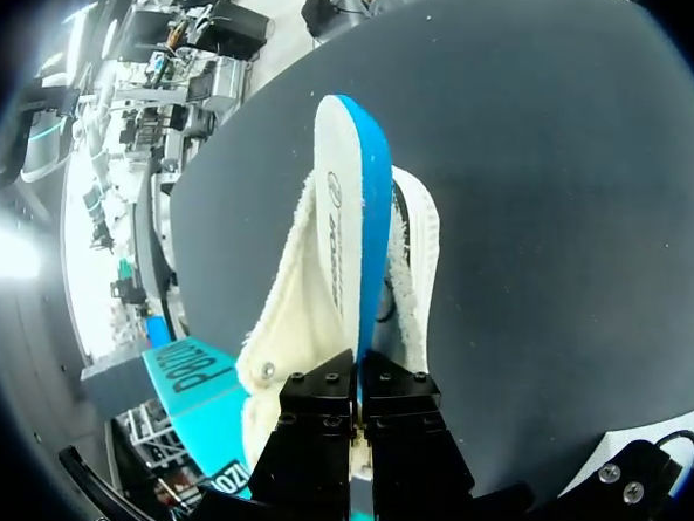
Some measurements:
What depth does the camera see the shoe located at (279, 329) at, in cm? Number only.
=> 11.3
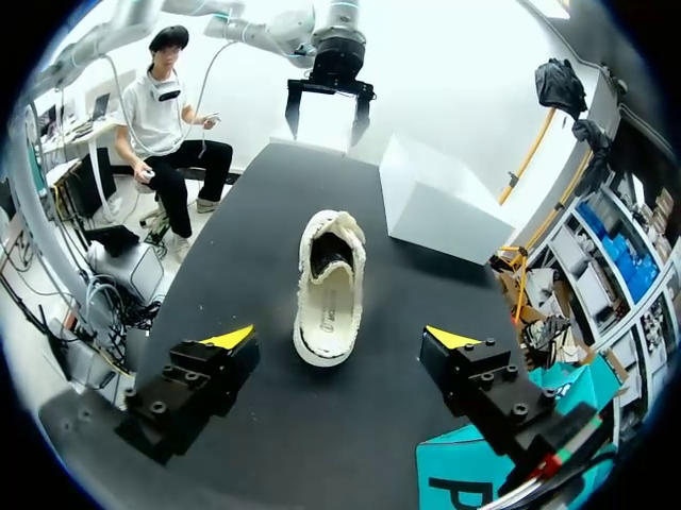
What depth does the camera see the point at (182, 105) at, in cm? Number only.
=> 76.2
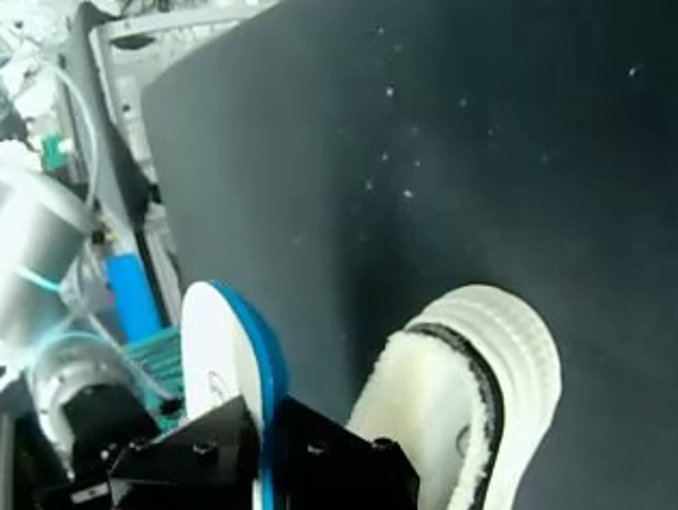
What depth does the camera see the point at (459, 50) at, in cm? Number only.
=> 16.9
